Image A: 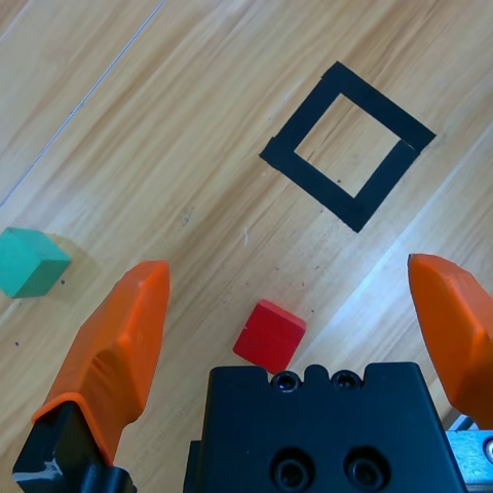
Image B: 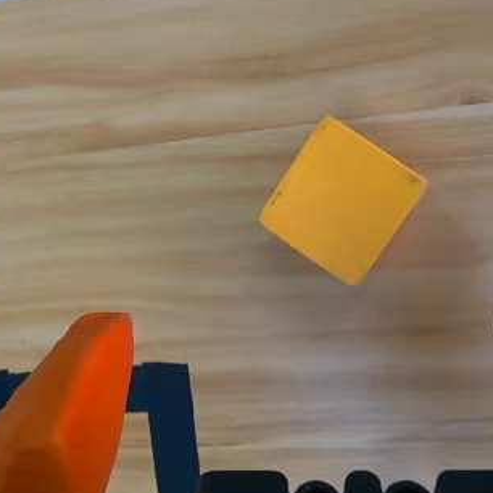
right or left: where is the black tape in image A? right
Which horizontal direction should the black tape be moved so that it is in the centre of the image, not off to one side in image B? right
